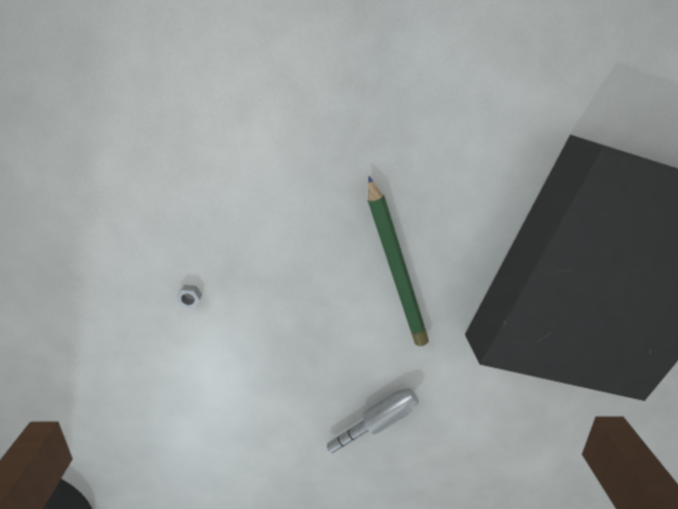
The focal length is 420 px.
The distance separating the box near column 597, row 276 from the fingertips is 14.8 cm.
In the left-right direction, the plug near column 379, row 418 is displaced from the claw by 2.8 cm to the right.
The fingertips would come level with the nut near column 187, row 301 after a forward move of 11.4 cm.
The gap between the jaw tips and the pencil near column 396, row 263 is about 11.7 cm.
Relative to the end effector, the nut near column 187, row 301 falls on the left.
